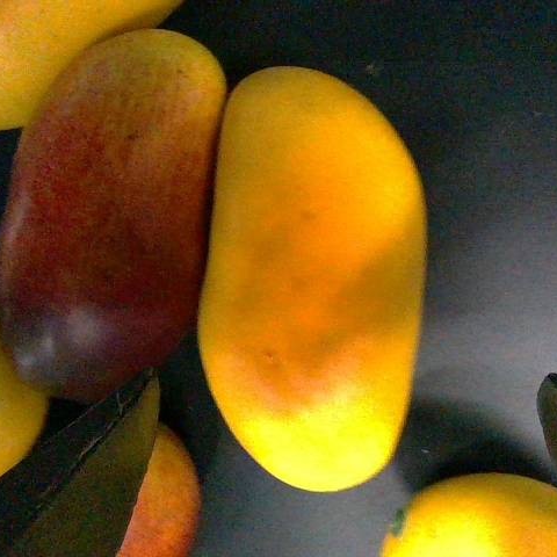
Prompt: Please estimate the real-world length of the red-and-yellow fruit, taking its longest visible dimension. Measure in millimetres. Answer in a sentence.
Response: I'd guess 107 millimeters.

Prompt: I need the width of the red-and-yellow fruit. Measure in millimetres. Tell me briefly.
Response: About 56 millimeters, judging by the image.

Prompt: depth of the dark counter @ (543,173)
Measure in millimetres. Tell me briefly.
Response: Roughly 146 millimeters.

